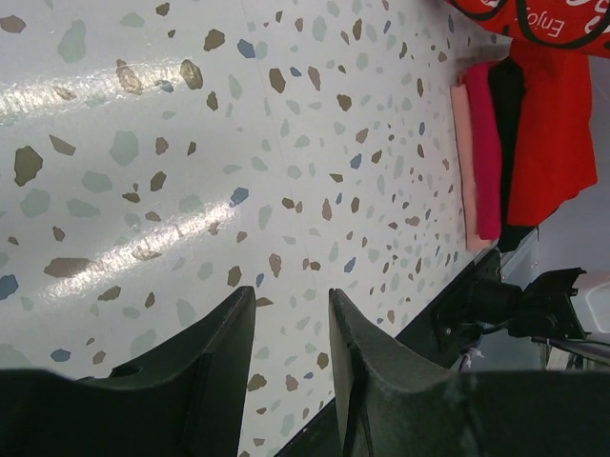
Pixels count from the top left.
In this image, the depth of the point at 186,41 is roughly 23.8 centimeters.
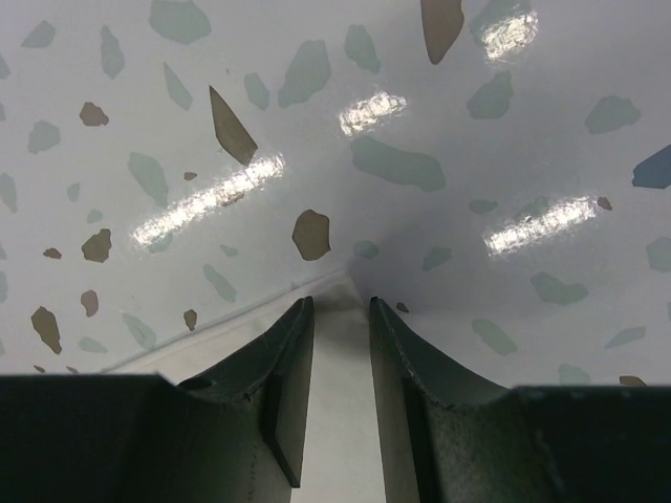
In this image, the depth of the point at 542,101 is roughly 11.9 centimeters.
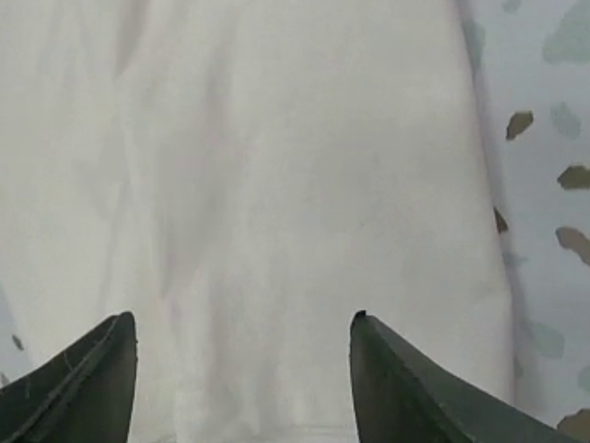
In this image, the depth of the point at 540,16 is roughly 20.9 centimeters.
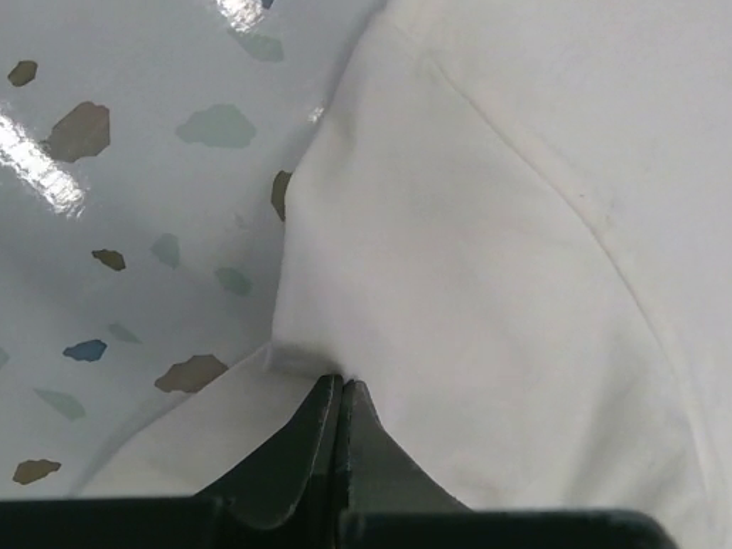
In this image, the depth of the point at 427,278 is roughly 17.7 centimeters.
